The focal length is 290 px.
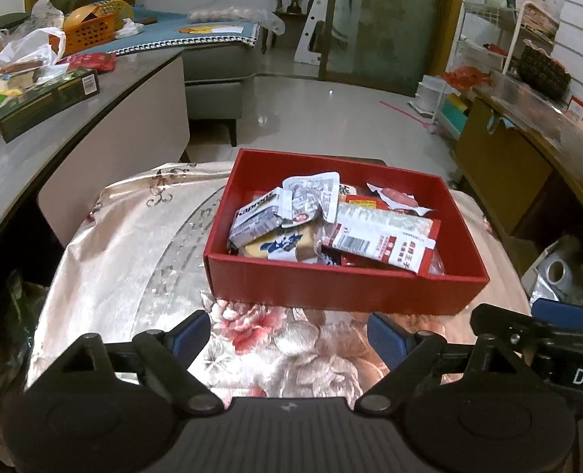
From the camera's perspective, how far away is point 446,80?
962 millimetres

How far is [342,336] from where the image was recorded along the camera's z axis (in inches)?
10.73

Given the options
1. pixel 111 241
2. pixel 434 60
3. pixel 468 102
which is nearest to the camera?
pixel 111 241

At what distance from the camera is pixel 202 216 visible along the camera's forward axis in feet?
1.21

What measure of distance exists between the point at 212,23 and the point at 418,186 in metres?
1.01

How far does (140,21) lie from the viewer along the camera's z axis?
1.08 m

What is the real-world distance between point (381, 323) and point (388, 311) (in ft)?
0.61

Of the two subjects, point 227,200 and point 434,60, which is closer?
point 227,200

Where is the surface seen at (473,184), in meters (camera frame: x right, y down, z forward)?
(0.578, -0.169, 0.793)

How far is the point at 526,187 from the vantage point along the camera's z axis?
556 millimetres

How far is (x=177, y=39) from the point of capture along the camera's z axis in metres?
0.66

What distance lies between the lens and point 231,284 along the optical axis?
26.5cm

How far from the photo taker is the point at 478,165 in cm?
76.5

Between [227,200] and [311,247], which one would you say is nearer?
[311,247]

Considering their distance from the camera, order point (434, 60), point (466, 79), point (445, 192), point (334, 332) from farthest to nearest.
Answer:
point (434, 60)
point (466, 79)
point (445, 192)
point (334, 332)

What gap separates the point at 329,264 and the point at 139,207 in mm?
265

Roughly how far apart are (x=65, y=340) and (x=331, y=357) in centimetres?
27.4

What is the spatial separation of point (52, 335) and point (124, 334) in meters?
0.09

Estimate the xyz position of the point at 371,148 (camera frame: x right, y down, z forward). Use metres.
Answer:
(0.318, -0.351, 1.105)

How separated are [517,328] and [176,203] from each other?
1.297 ft

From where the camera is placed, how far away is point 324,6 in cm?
156.3

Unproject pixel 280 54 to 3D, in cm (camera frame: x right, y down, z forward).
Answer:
(-9.0, -157.7, 217.6)

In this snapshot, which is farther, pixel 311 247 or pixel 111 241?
pixel 111 241
